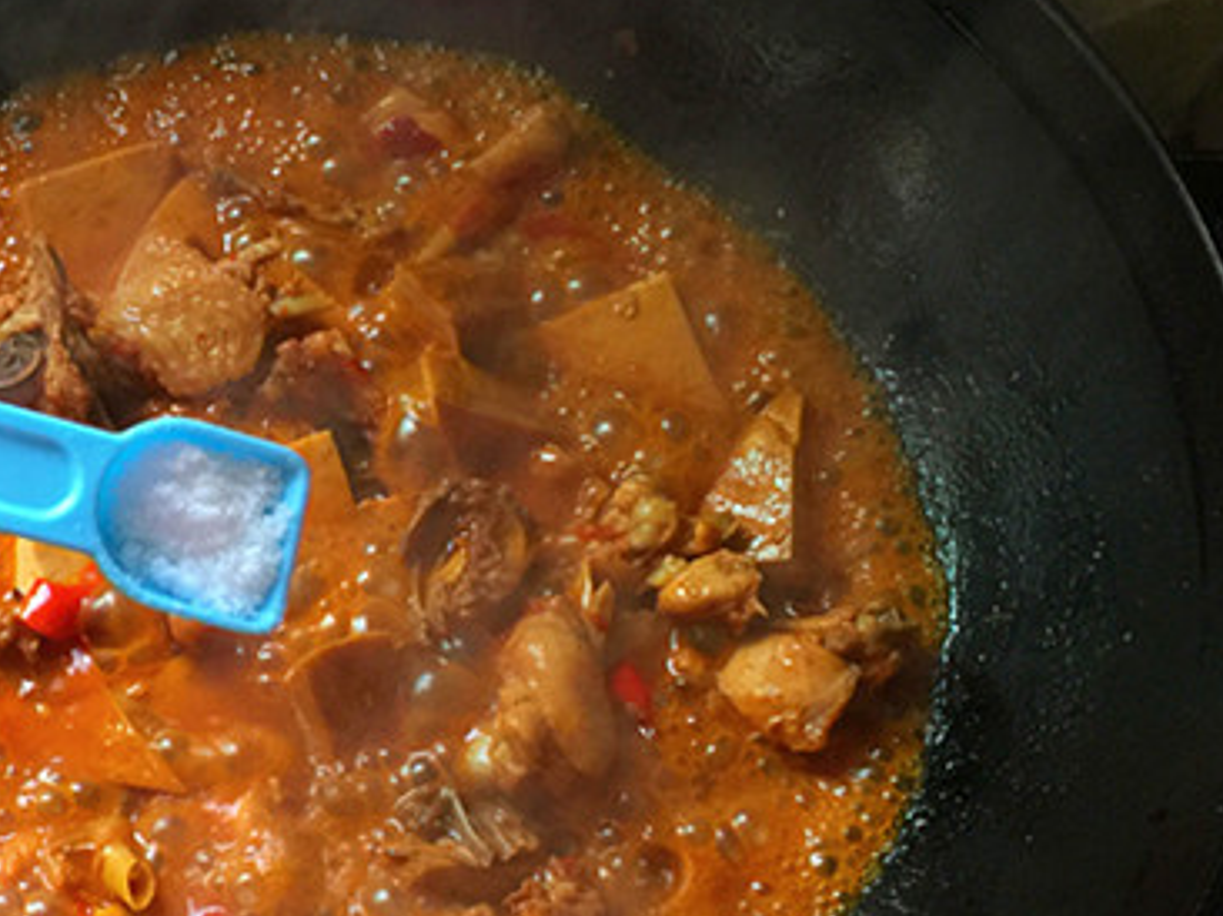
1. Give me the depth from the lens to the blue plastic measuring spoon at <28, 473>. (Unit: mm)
about 374 mm
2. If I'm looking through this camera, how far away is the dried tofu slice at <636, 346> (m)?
about 0.466 m
